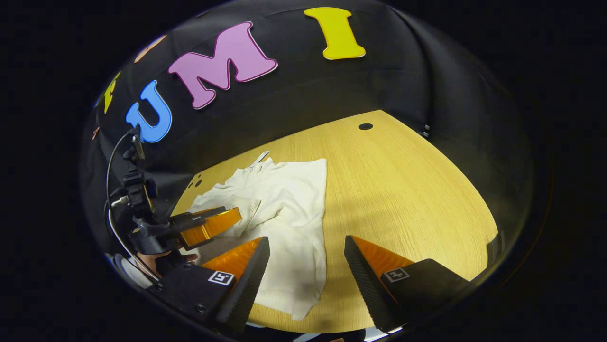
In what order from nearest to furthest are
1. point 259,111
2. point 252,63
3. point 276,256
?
point 276,256, point 252,63, point 259,111

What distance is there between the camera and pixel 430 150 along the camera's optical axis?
32.2 centimetres

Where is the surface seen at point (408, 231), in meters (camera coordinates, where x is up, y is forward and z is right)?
(-0.113, 0.206, 0.183)

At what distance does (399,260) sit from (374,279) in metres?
0.030

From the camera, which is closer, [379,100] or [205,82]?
[205,82]

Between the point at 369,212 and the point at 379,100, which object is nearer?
the point at 369,212

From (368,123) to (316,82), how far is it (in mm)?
278

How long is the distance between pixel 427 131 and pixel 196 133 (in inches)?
43.27

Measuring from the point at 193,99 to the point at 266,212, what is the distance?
0.550 meters

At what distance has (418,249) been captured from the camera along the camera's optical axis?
171 mm

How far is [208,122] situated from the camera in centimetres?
51.6

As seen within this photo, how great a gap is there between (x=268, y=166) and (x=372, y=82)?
1.918 feet

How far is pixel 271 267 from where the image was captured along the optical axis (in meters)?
0.232

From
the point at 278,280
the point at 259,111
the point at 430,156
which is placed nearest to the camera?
the point at 278,280

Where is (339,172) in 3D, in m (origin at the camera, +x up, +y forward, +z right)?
(0.008, 0.393, 0.092)

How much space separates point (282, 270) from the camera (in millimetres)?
223

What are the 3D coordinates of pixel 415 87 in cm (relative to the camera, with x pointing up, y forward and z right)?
(44.6, 43.6, 50.4)

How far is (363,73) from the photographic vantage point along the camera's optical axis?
45.1 cm

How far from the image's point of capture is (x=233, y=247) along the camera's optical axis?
0.301 metres

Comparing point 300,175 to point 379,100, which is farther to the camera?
point 379,100

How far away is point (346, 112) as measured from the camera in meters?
0.620

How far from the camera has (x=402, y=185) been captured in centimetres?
28.6

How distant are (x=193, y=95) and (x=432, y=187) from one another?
2.659 ft
